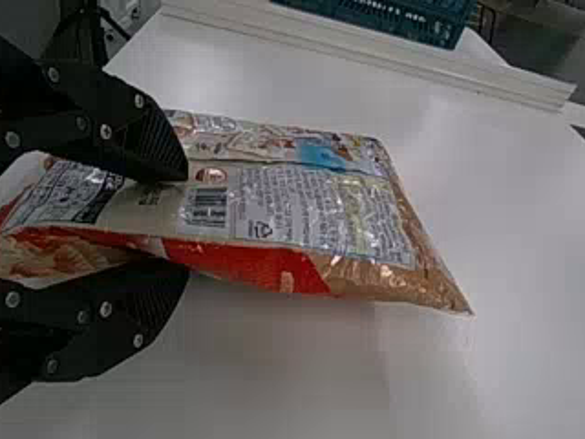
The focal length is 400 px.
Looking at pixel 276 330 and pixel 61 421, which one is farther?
pixel 276 330

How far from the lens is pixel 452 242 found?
297 millimetres

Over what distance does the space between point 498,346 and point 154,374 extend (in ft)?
0.632

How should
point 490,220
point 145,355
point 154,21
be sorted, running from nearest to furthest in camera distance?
1. point 145,355
2. point 490,220
3. point 154,21

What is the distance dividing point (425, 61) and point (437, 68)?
0.074ft

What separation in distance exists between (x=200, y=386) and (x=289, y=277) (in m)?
0.063

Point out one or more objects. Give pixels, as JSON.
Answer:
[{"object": "barcode", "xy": [207, 209]}]

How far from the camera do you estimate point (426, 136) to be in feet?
1.386

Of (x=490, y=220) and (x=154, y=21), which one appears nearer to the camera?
(x=490, y=220)

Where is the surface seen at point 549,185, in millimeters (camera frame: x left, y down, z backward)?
(-270, -36, -399)

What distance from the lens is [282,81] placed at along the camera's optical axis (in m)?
0.442

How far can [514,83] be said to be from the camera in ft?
1.867

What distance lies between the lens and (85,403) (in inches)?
6.55

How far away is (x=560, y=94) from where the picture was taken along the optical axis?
0.577m

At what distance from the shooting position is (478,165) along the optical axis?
0.399 m

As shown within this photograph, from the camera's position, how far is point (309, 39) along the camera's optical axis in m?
0.529

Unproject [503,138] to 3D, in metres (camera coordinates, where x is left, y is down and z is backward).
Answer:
(-0.257, -0.099, -0.466)

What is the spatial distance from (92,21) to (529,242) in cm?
134.1
